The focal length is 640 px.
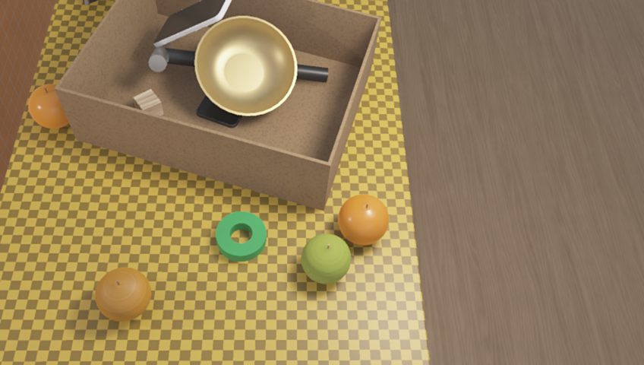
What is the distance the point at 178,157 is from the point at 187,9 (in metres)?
0.255

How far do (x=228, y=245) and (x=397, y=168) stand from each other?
0.968 ft

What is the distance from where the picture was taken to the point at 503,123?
1.849m

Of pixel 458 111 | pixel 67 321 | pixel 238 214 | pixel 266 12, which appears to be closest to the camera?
pixel 67 321

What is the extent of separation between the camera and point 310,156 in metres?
0.997

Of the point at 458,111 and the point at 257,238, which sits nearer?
the point at 257,238

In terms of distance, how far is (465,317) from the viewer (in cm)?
151.8

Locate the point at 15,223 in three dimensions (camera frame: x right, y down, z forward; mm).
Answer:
(-434, 58, 902)

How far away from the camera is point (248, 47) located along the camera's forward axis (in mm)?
1037

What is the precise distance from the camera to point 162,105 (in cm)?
103.1

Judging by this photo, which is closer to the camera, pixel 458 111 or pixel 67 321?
pixel 67 321

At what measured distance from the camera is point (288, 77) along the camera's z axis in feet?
3.358

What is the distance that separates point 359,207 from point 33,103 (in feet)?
1.677

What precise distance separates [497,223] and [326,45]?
2.657ft

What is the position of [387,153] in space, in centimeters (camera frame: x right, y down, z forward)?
(10.5, -4.5, 101.4)

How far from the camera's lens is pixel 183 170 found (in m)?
0.969

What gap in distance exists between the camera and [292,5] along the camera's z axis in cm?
103.6

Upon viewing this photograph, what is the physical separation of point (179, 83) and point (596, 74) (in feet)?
4.724

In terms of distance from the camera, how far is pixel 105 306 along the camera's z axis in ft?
2.601

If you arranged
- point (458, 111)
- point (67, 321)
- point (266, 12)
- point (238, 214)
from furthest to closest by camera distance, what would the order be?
point (458, 111)
point (266, 12)
point (238, 214)
point (67, 321)

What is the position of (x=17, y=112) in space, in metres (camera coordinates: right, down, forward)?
(-0.698, -0.161, 1.457)

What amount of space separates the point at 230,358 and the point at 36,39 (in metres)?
1.109
